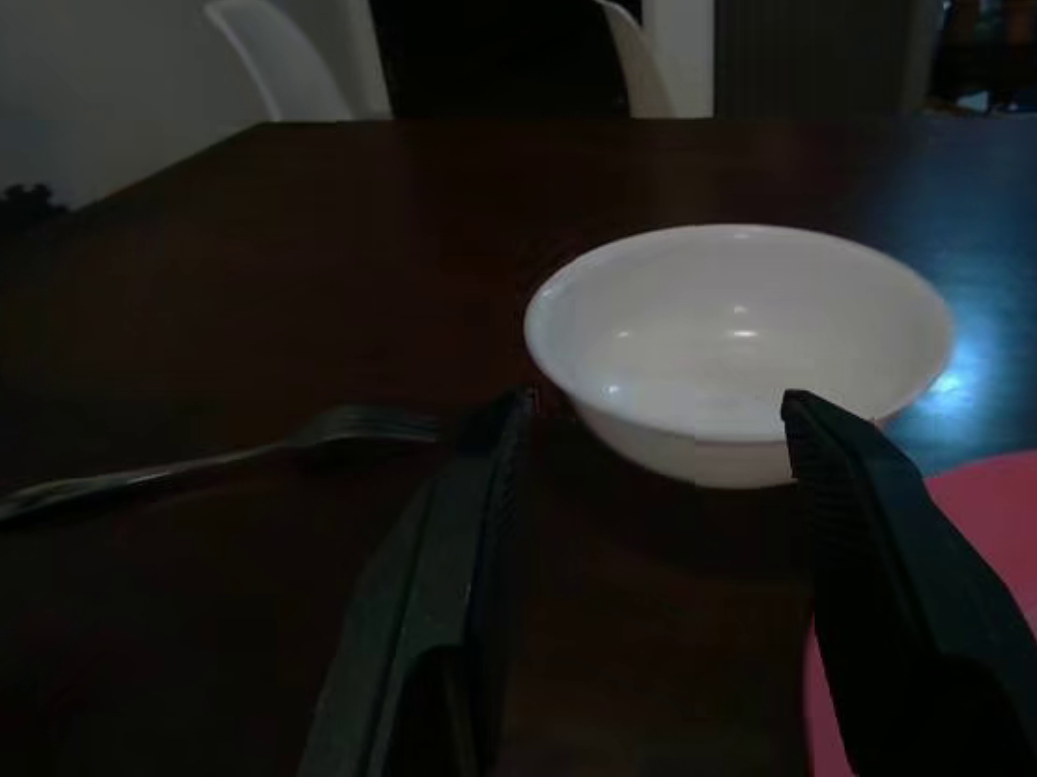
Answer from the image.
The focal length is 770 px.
### Suppose a robot must pull the white bowl seen at (677, 333), not push it, so it ends up further off-centre in the image. Which side of the white bowl seen at (677, 333) should the gripper hold, right or left?
right

### Panning which way, right or left, would carry the white bowl seen at (677, 333) out of view before it ever reaches the centre?
left

